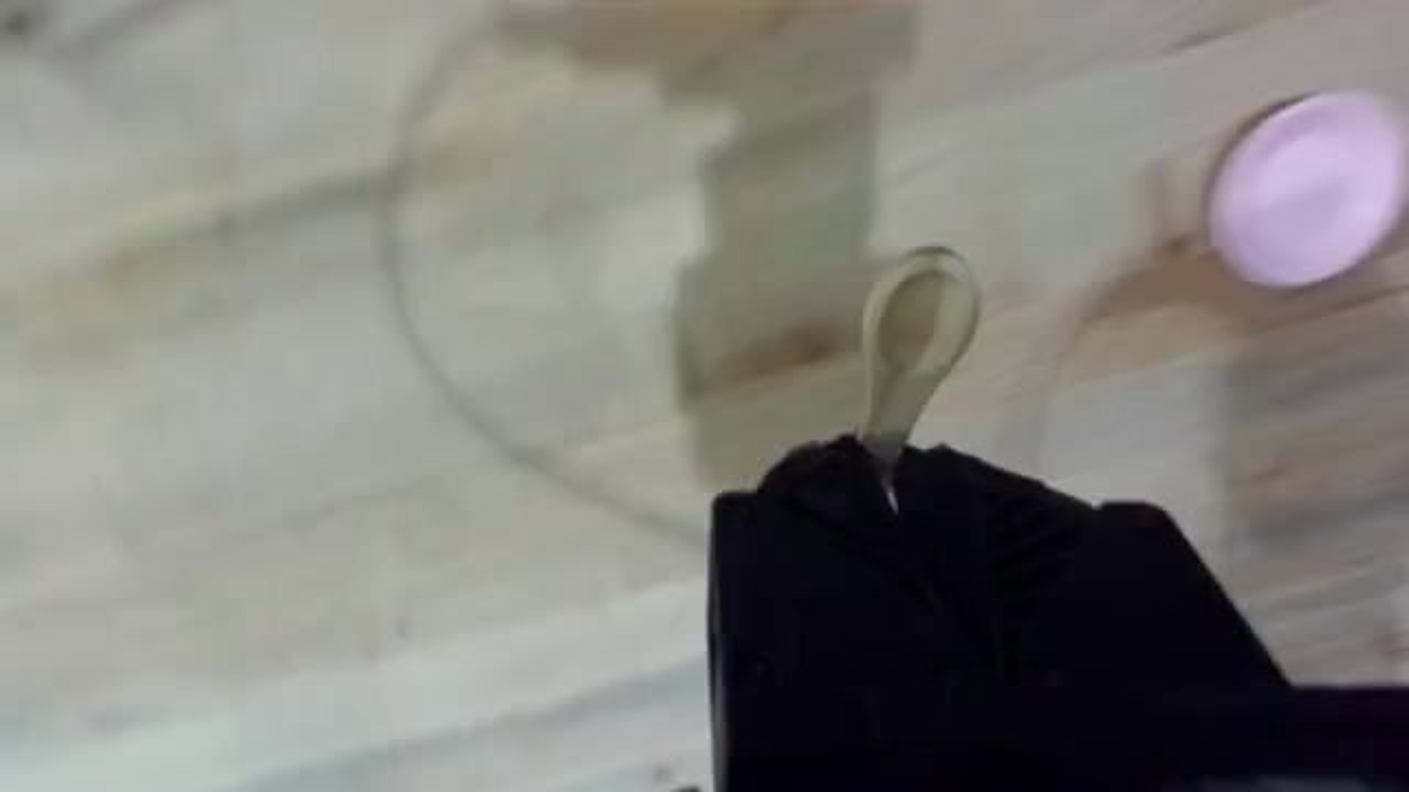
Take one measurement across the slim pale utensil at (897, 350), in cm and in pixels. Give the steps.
Actual span ≈ 2.3 cm
Edge pixels: (862, 329), (942, 378)
Apparent span = sqrt((942 - 862)^2 + (378 - 329)^2) = 94 px
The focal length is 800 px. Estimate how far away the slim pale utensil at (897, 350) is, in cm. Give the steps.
Depth = focal length * actual span / apparent span = 800 * 2.3 / 94 = 19.6 cm
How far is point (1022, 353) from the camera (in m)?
0.38
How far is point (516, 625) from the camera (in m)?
0.42
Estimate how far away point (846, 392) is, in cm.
38.3
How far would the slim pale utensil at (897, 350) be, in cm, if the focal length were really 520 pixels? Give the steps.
Depth = focal length * actual span / apparent span = 520 * 2.3 / 94 = 12.7 cm
